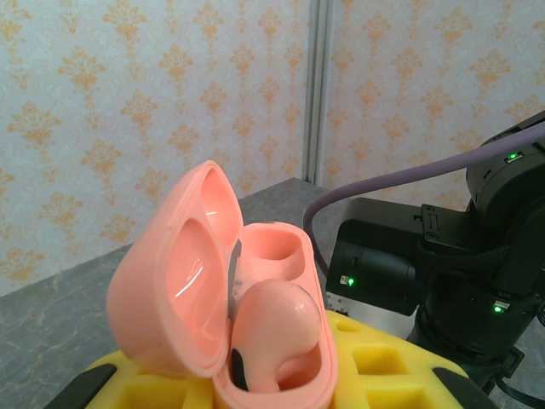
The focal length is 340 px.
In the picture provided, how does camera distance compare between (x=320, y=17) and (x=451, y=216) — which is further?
(x=320, y=17)

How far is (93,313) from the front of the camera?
43.7 cm

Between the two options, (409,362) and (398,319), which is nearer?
(409,362)

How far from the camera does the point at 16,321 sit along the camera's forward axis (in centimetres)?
42.3

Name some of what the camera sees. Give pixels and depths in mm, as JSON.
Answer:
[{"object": "vacant socket", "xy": [277, 247], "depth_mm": 96}, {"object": "coral-pink charging case", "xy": [213, 290], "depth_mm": 67}]

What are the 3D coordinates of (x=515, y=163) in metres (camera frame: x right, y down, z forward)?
(0.121, -0.021, 0.162)

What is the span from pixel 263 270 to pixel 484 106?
0.635m

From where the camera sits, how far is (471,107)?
0.581 meters

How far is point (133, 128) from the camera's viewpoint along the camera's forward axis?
523mm

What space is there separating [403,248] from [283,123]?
0.603m

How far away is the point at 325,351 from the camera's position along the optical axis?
5.9 centimetres

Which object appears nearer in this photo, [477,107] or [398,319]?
[398,319]

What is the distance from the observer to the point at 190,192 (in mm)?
71

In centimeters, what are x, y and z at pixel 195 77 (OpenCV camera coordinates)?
(-12.5, -21.9, 57.1)

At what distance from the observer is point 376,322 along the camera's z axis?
29.1 cm

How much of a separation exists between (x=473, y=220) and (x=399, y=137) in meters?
0.517

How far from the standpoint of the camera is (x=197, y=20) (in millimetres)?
539

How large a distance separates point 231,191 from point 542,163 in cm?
14.4
